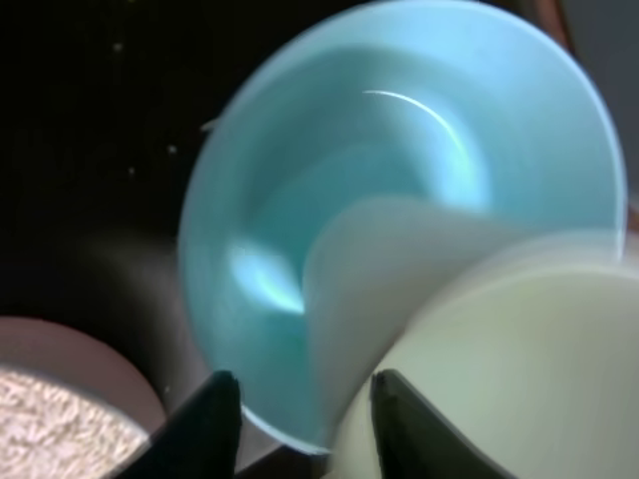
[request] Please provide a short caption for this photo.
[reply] Gripper with a pale cup above a light blue bowl
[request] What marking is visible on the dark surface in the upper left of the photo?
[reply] Small pale specks
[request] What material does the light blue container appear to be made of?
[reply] Smooth plastic
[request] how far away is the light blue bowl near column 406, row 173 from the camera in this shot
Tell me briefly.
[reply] Roughly 14.4 cm.
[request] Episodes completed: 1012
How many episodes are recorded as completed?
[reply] 1012 episodes
